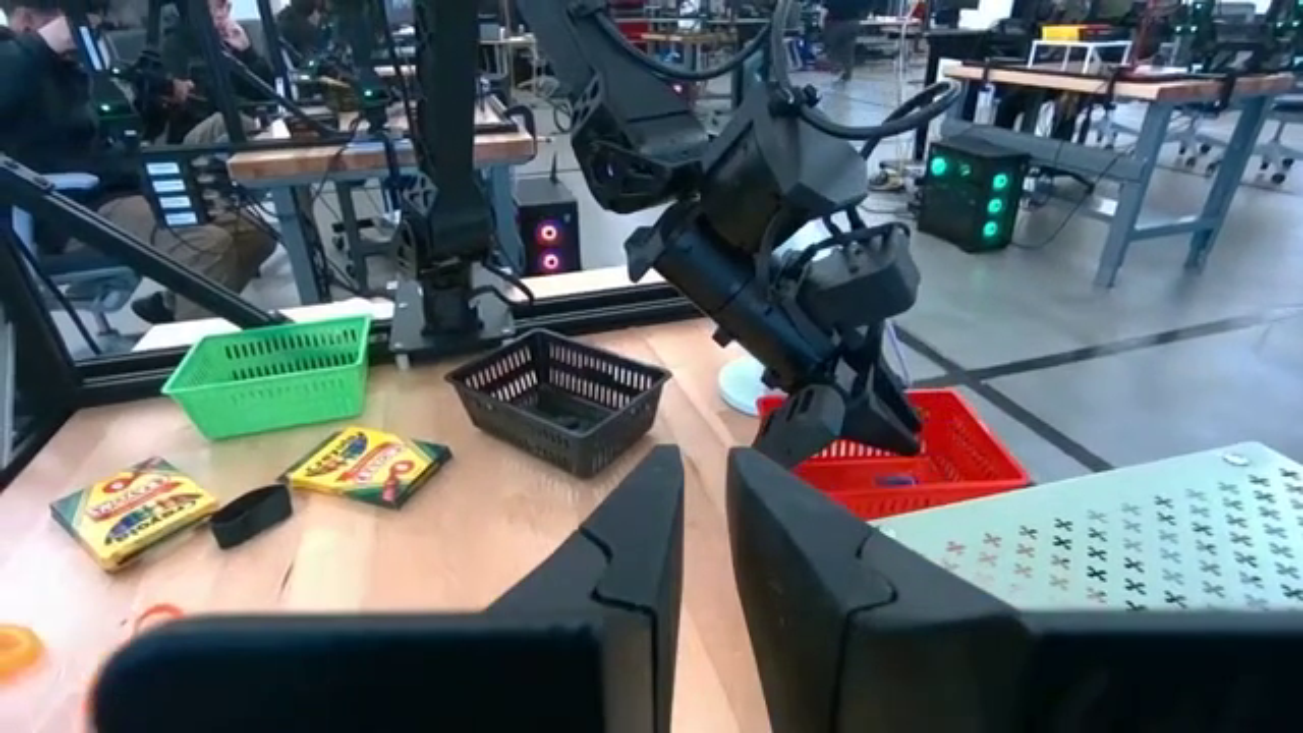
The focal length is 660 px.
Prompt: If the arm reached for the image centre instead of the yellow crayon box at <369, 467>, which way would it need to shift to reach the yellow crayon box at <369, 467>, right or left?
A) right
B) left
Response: B)

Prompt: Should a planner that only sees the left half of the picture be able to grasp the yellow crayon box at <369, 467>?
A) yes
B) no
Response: A)

